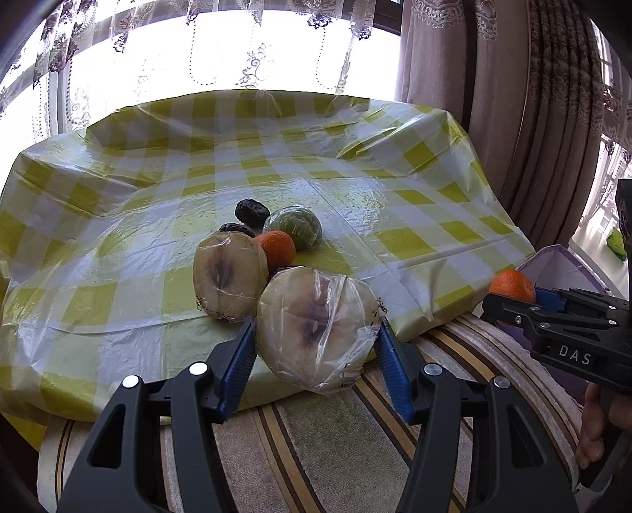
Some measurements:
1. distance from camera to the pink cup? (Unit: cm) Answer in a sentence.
I don't see a pink cup.
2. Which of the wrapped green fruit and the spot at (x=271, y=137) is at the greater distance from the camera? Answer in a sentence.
I'd go with the spot at (x=271, y=137).
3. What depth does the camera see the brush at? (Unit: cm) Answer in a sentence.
This photo doesn't show any brush.
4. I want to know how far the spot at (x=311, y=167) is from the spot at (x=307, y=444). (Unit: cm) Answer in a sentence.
They're about 45.8 cm apart.
